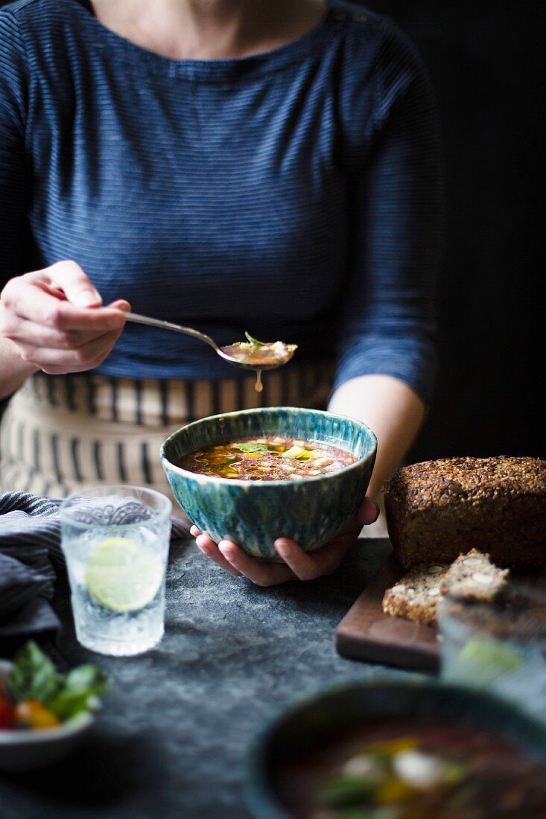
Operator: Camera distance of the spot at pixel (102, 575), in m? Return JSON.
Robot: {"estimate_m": 0.758}
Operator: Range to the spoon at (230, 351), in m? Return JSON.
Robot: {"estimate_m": 1.020}
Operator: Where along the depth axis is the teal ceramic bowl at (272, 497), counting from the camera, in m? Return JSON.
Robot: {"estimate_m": 0.788}
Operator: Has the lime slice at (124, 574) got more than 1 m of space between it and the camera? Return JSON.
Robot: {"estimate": false}
